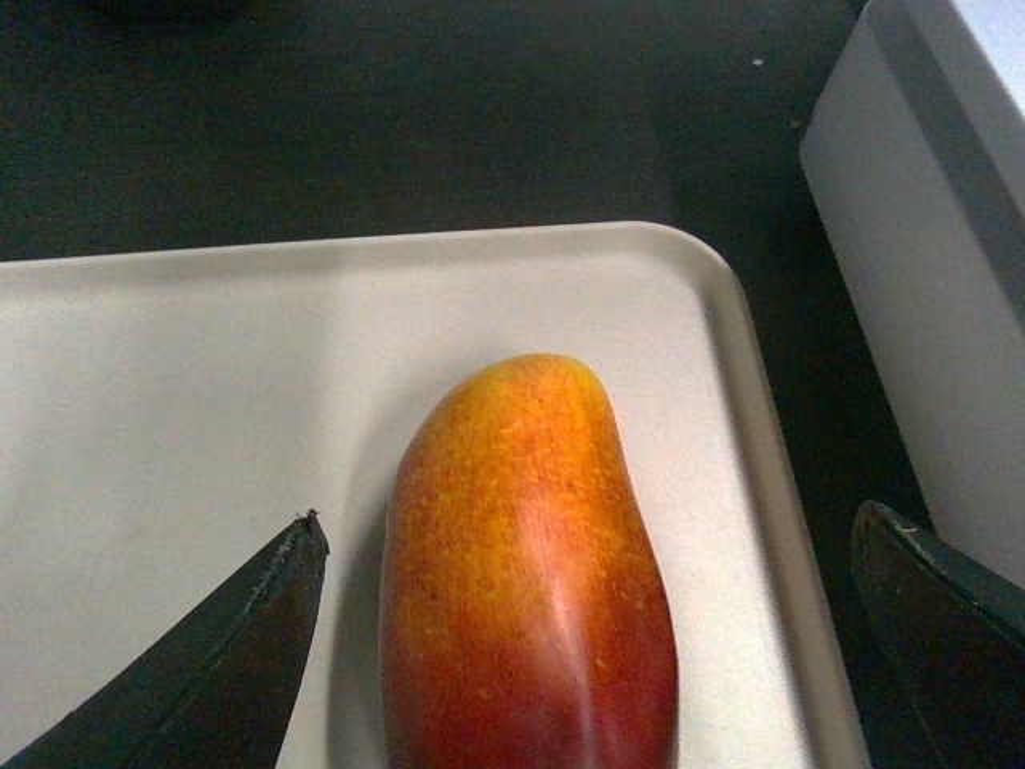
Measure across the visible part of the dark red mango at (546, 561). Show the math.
True size ≈ 5.6 cm
Edge pixels: (383, 561), (655, 561)
Size in pixels = 655 - 383 = 272 px
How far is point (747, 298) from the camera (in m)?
0.214
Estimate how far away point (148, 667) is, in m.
0.070
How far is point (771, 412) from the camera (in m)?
0.188
